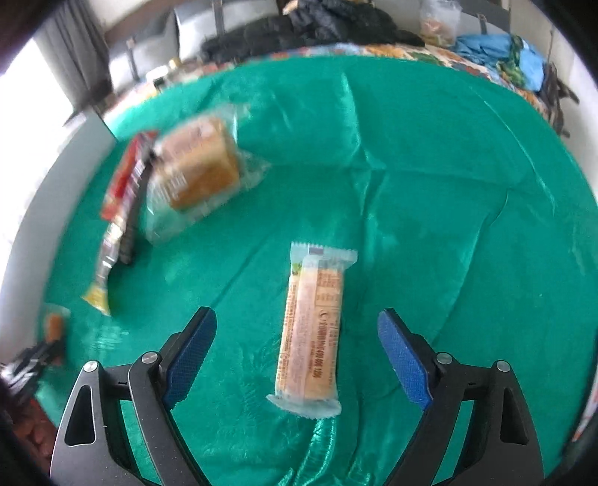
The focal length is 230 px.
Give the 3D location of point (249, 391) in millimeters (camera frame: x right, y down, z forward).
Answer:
(-29, 92, 124)

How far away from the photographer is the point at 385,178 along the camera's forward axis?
6.94 inches

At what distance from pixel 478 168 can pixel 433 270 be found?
134mm

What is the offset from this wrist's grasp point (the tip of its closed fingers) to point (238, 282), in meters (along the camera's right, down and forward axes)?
(-0.042, -0.012, 0.028)

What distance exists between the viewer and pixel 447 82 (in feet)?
0.825

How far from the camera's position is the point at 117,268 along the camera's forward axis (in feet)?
0.600

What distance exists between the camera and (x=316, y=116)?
0.748 ft

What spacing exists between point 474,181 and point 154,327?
310 millimetres

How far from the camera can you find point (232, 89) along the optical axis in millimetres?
302

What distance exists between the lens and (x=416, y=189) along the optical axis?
0.549 ft

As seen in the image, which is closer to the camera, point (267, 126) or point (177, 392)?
point (177, 392)

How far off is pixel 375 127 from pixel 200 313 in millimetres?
229

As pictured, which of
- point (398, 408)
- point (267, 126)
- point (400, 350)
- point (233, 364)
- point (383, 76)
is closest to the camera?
point (400, 350)

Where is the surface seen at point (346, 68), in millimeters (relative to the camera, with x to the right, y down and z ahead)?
(83, -295, 287)

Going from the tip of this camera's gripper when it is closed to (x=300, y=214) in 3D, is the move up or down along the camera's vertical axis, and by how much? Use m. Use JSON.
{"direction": "up", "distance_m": 0.062}

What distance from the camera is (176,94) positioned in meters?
0.358

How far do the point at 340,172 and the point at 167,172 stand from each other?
0.470 feet

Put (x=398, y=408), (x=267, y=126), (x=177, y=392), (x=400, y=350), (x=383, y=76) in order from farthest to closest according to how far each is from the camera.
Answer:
(x=383, y=76), (x=267, y=126), (x=398, y=408), (x=400, y=350), (x=177, y=392)

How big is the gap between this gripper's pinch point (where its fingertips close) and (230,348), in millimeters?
55

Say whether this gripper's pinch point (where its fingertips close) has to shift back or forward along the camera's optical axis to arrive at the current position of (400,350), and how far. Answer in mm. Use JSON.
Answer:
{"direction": "back", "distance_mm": 48}

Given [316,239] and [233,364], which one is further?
[316,239]

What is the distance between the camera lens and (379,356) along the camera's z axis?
122 mm

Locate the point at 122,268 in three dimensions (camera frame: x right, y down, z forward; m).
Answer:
(-0.174, 0.020, 0.182)

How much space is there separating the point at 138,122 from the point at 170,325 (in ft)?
1.424

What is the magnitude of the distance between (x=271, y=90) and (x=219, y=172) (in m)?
0.202

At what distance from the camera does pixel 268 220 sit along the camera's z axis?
6.91 inches

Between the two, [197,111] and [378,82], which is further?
[197,111]
